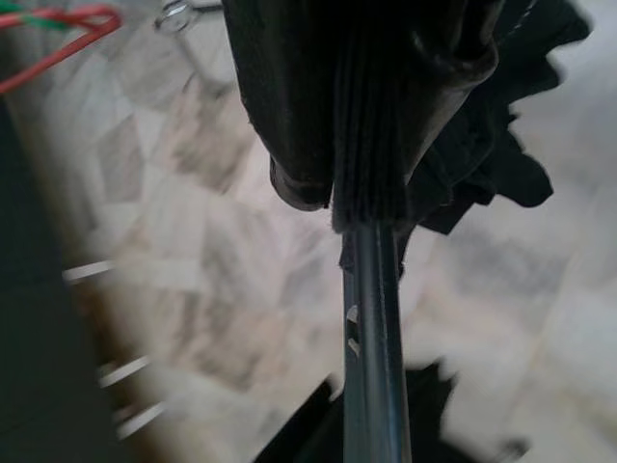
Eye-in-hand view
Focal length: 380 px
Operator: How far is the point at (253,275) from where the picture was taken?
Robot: 113.0 cm
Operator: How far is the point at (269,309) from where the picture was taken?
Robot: 112.3 cm
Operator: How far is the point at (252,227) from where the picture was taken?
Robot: 109.8 cm
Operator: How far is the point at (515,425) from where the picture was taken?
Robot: 86.8 cm
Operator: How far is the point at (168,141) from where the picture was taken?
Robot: 119.5 cm
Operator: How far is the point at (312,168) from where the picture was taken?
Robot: 7.1 cm
